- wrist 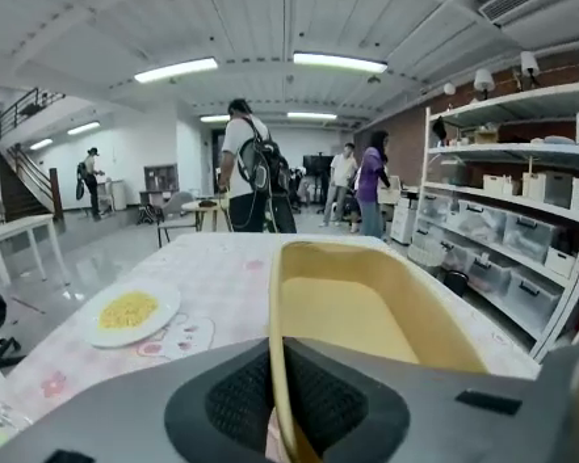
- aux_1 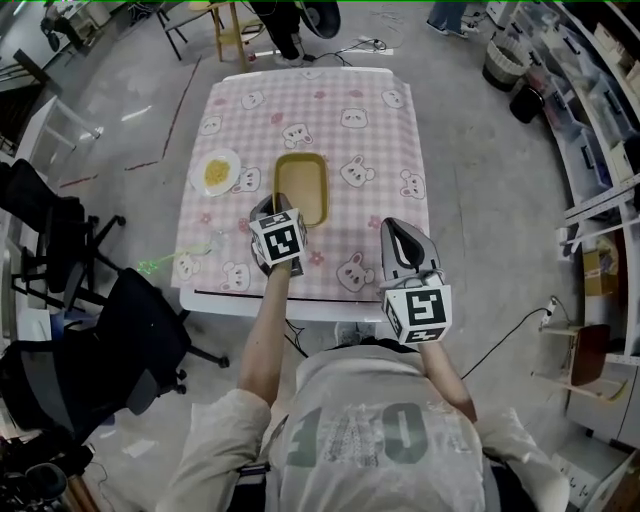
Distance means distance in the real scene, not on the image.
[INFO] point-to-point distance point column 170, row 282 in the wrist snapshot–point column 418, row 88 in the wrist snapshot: 4.91 metres
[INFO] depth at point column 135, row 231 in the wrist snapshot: 3.56 metres
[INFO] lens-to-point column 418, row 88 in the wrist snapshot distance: 3.11 metres
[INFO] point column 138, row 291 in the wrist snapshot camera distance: 0.26 metres
